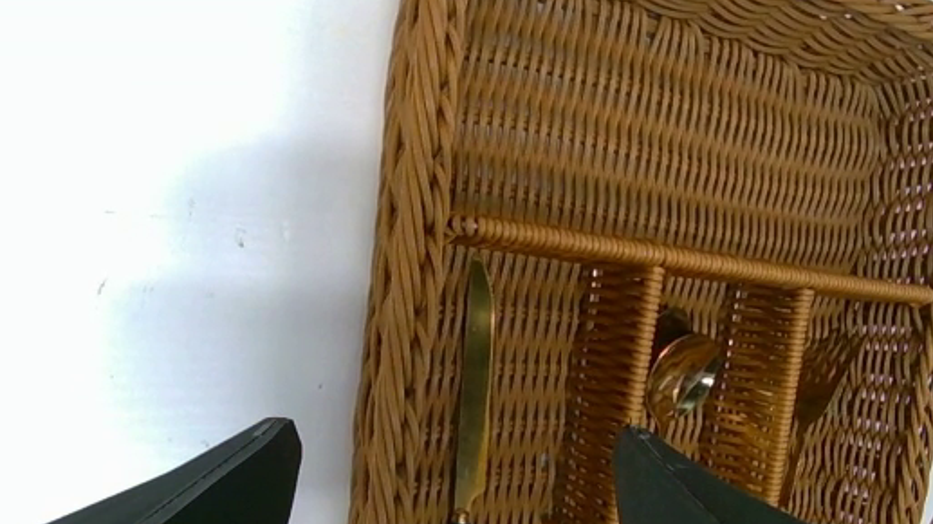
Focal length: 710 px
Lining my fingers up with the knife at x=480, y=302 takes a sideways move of 0.6 cm right.
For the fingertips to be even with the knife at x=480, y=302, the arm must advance 12.8 cm.
